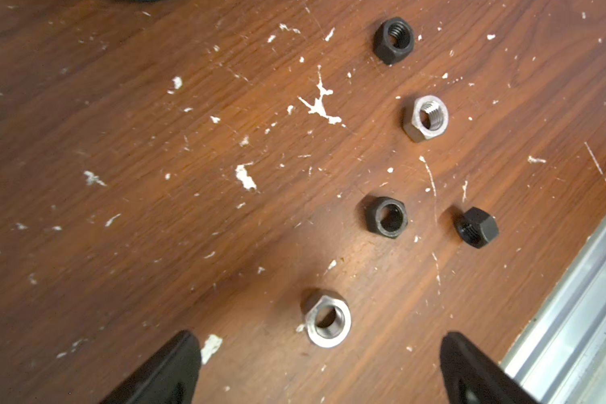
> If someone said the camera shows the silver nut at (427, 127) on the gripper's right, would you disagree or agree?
Agree.
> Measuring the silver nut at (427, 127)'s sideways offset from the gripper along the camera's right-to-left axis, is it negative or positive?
Negative.
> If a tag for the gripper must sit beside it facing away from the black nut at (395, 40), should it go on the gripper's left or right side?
Left.
